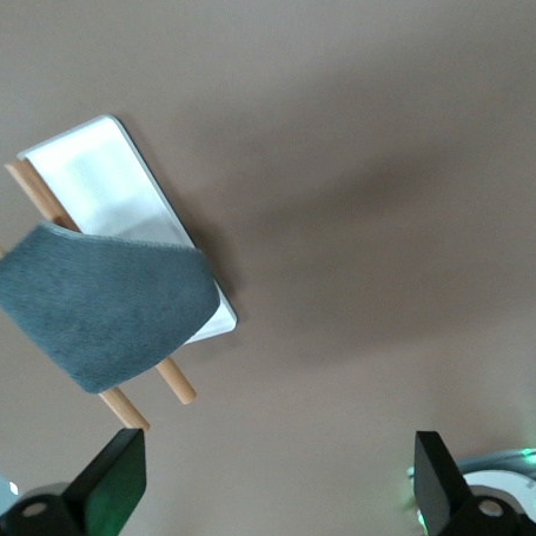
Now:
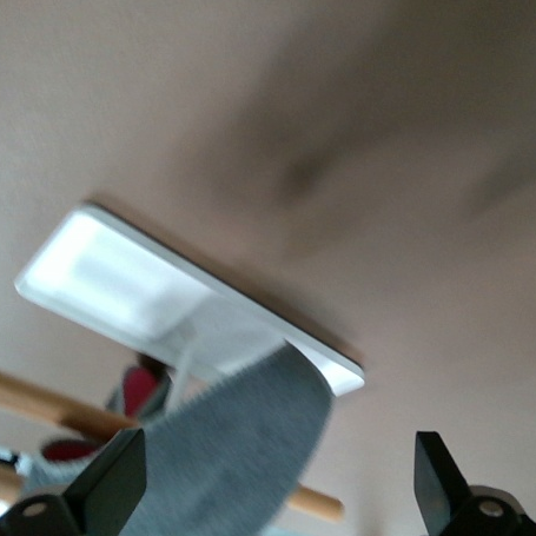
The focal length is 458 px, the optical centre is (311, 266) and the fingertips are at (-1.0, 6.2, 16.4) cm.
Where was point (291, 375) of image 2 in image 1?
[202, 267]
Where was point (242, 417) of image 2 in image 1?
[163, 275]
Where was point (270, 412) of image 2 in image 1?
[180, 283]
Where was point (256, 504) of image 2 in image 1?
[146, 346]
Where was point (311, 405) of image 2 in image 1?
[206, 296]
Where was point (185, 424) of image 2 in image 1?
[131, 255]
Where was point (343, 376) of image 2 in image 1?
[222, 317]
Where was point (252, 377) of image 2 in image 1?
[179, 253]
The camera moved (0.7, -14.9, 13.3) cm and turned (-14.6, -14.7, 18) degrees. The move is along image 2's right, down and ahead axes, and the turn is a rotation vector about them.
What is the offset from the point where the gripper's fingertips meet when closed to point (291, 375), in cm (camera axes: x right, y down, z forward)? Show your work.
Same point in image 1: (202, 267)
Lens distortion: small
With the camera's turn undone = (202, 267) rotated by (14.6, 14.7, -18) degrees = (306, 166)
Parallax in y = 166 - 375 = -209 px
Pixels from centre = 166 - 266 = -100 px
Depth = (focal length × move down - pixels from centre × move ahead) / parallax = (458 × (-14.9) - (-100) × 13.3) / (-209) = (-6824.2 - (-1330)) / (-209) = -5494.2 / (-209) = 26.3 cm
Right of the camera = (x - centre x) × depth / focal length = (291 - 311) × 26.3 / 458 = -1.1 cm
Down from the camera = (y - centre y) × depth / focal length = (375 - 266) × 26.3 / 458 = 6.3 cm
From the fingertips = (right, down, depth) - fingertips = (-1.1, 6.3, 26.3) - (-1.0, 6.2, 16.4) = (-0.1, 0.1, 9.9) cm
Between the fingers? no
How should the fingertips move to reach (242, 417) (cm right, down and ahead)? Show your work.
Same point in image 1: (163, 275)
Lens distortion: small
With the camera's turn undone = (163, 275) rotated by (14.6, 14.7, -18) degrees = (274, 186)
Parallax in y = 186 - 417 = -231 px
Pixels from centre = 186 - 266 = -80 px
Depth = (focal length × move down - pixels from centre × move ahead) / parallax = (458 × (-14.9) - (-80) × 13.3) / (-231) = (-6824.2 - (-1064)) / (-231) = -5760.2 / (-231) = 24.9 cm
Right of the camera = (x - centre x) × depth / focal length = (242 - 311) × 24.9 / 458 = -3.8 cm
Down from the camera = (y - centre y) × depth / focal length = (417 - 266) × 24.9 / 458 = 8.2 cm
From the fingertips = (right, down, depth) - fingertips = (-3.8, 8.2, 24.9) - (-1.0, 6.2, 16.4) = (-2.8, 2.0, 8.5) cm
Between the fingers? no
